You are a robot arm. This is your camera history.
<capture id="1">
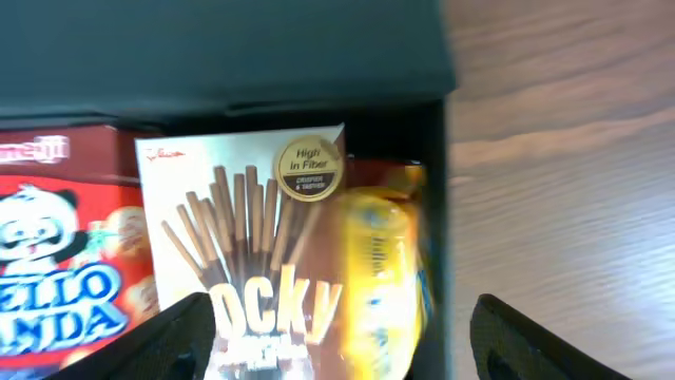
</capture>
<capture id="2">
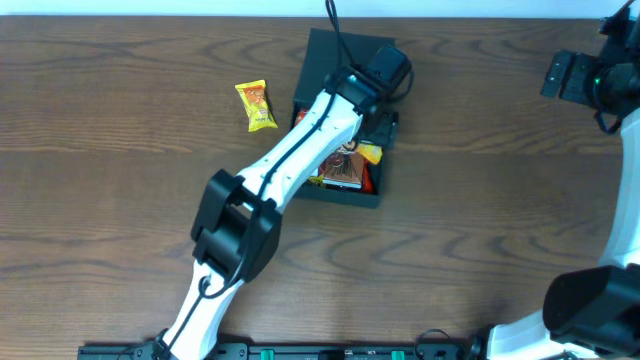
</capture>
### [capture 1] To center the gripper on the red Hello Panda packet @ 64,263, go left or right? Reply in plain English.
The side of the gripper that the red Hello Panda packet @ 64,263 is on is the left.

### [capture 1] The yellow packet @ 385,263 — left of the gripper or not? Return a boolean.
False

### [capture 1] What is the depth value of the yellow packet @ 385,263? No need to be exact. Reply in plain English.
The z-distance from the camera to the yellow packet @ 385,263 is 5 inches.

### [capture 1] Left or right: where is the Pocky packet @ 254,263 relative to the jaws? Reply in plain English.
In the photo, the Pocky packet @ 254,263 is found to the left of the gripper.

